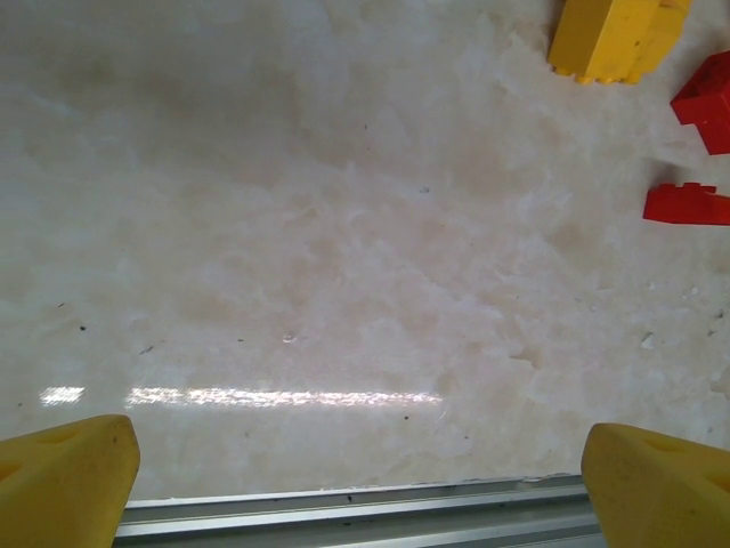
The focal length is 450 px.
the metal rail near (343, 515) depth estimate:
25.8 centimetres
the orange-yellow brick near (616, 34) depth estimate:
22.9 centimetres
lateral correction for the orange-yellow brick near (616, 34):
Right
the metal rail near (343, 515) lateral displacement from the jaws:
Left by 0.9 centimetres
the metal rail near (343, 515) vertical displacement from TCP boresight, wrist camera:
Down by 16.5 centimetres
